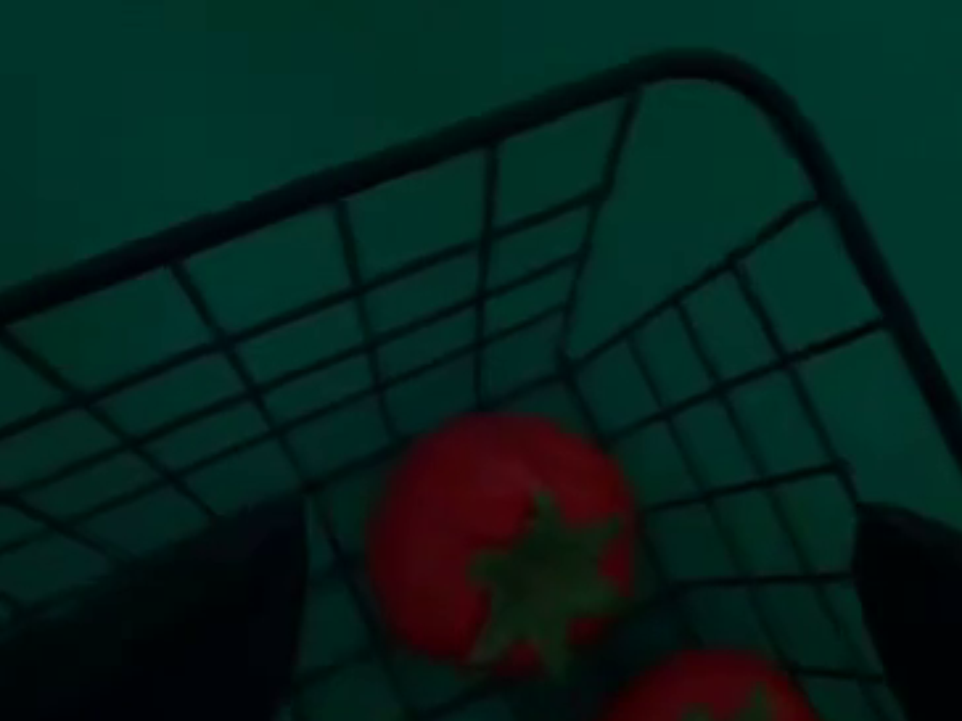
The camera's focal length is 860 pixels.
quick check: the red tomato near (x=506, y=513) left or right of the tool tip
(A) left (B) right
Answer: (A)
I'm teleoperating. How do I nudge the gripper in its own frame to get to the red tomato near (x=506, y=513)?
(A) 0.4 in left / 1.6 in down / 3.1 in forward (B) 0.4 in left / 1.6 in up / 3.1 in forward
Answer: (A)
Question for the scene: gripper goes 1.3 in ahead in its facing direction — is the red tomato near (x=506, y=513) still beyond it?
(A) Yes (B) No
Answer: (A)
